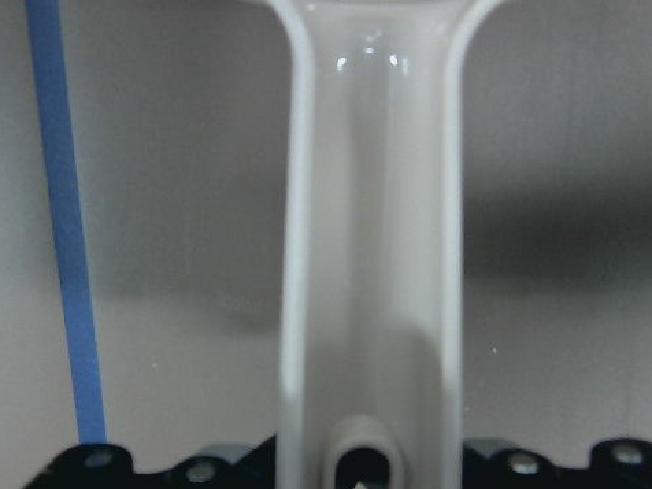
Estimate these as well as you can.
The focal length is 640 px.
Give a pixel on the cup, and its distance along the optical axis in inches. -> not in the image
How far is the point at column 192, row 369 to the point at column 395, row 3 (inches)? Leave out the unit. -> 5.2
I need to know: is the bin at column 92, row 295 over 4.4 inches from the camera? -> not in the image
